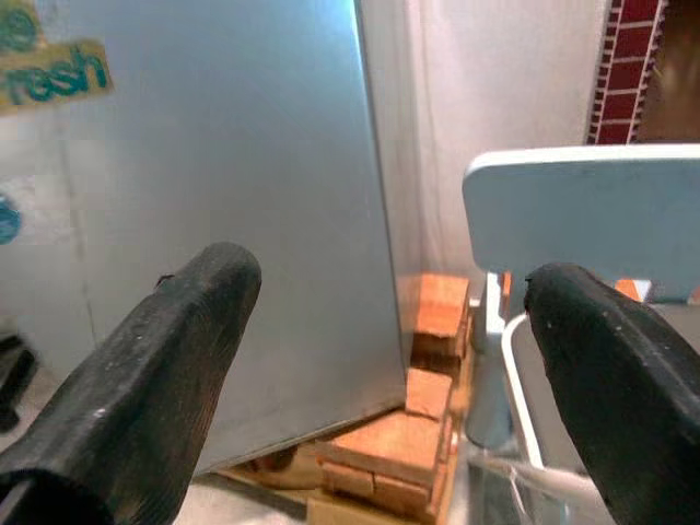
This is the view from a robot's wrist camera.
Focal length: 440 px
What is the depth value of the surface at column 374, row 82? About 426 millimeters.
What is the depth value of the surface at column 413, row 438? About 696 millimeters.
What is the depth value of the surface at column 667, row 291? About 555 millimeters.
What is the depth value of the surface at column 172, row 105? About 387 millimeters.
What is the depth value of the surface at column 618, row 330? About 70 millimeters.
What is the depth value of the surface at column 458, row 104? About 809 millimeters.
